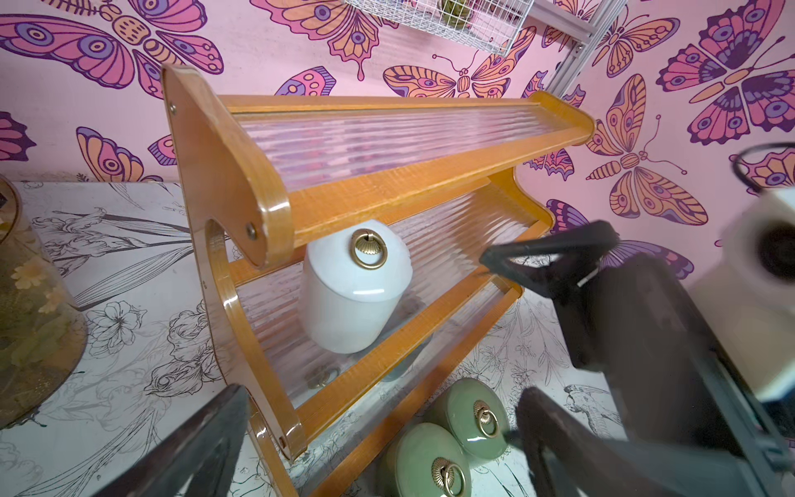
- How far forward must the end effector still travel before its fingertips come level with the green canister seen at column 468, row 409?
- 13.1 centimeters
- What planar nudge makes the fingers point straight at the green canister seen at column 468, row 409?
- right: 9.1 centimeters, down: 20.0 centimeters
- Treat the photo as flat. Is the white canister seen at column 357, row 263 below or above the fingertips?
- above
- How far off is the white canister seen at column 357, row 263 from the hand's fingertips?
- 8.9 centimeters
